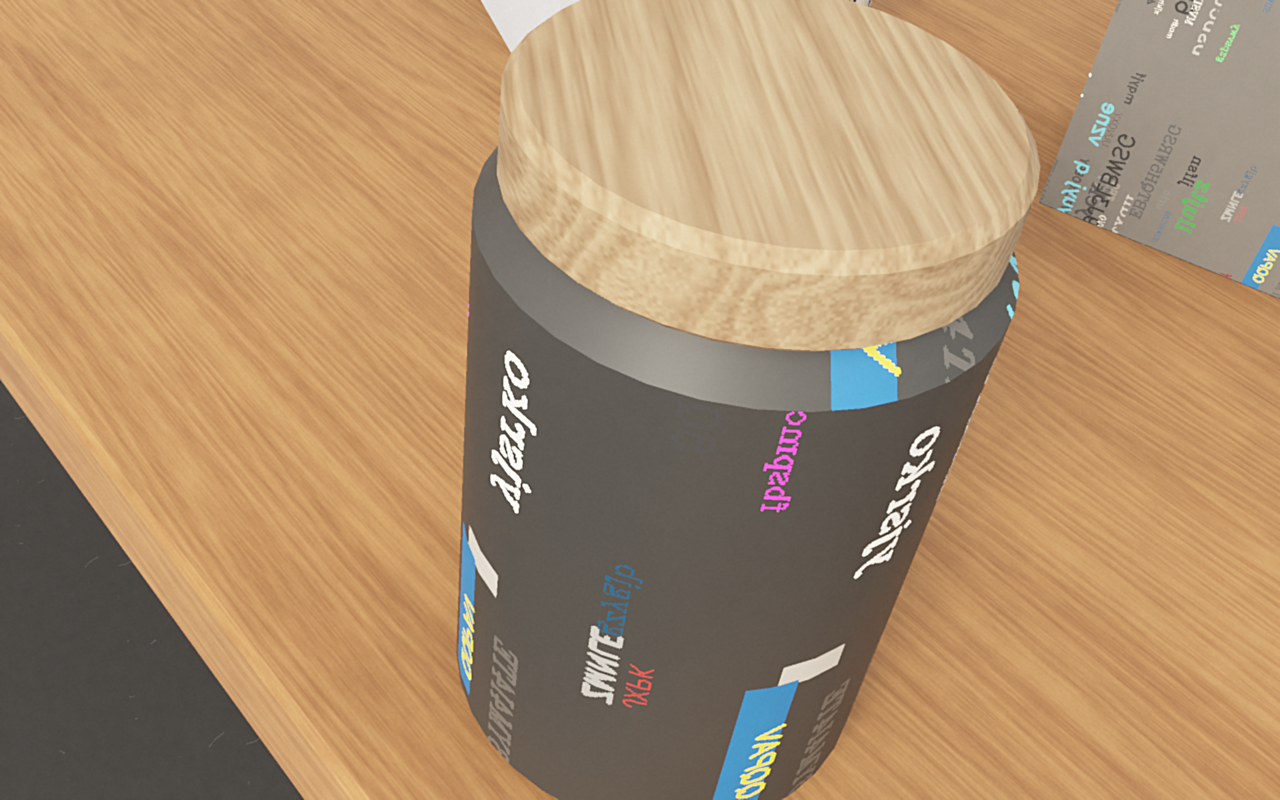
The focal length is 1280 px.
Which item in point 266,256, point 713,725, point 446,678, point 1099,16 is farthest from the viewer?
point 1099,16

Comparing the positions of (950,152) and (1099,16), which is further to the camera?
(1099,16)

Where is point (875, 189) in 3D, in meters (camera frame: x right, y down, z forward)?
(0.028, -0.025, 0.152)

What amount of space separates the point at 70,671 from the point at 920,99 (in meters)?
1.01

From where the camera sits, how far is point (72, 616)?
3.457 feet

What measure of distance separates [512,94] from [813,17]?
0.05 meters

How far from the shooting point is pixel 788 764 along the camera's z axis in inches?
8.51

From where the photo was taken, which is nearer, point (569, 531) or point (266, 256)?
point (569, 531)

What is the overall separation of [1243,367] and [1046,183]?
0.265ft

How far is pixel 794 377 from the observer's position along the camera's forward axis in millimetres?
152

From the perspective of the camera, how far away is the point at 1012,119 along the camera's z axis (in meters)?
0.17

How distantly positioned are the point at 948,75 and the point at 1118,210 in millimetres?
226

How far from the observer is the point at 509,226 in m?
0.17

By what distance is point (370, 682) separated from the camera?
0.24m

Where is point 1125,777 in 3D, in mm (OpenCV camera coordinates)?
(93, 72, 245)

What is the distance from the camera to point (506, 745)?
0.729 feet

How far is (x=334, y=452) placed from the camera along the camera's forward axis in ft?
0.92

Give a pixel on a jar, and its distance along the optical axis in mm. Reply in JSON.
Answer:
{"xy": [717, 378], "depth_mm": 152}
